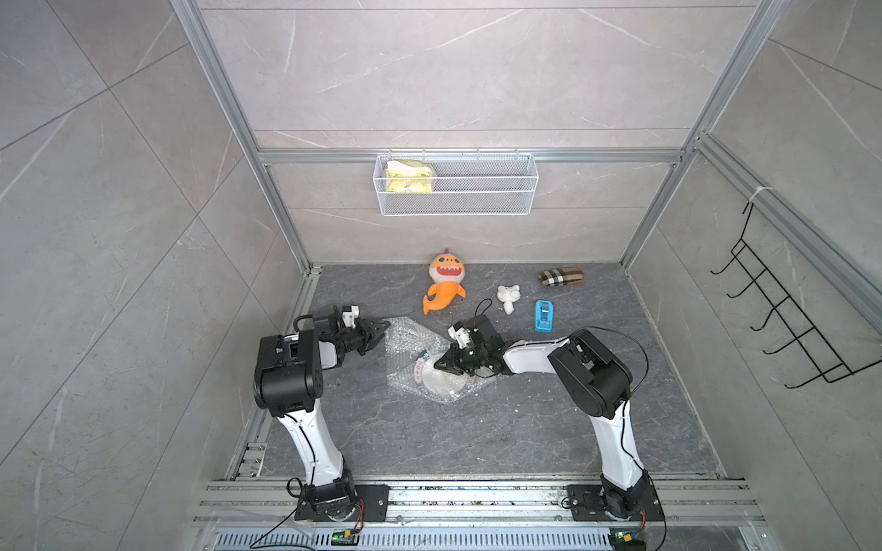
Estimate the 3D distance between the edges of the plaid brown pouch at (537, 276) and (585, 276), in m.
0.170
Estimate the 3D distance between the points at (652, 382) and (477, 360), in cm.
51.2
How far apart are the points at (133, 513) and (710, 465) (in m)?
1.212
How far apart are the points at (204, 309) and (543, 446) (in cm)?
86.7
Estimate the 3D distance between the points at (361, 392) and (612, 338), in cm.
76.2
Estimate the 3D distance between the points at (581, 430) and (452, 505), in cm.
36.8
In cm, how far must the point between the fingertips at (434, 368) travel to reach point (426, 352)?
4.9
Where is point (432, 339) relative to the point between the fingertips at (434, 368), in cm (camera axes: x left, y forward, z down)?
0.9, 1.7, -8.0
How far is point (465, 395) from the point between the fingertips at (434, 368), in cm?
11.7
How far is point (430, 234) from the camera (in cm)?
116.5
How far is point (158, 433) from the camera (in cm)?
65.1
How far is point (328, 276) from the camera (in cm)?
120.0
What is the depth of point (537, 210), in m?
1.077
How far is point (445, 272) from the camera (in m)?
1.102
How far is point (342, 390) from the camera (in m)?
0.925
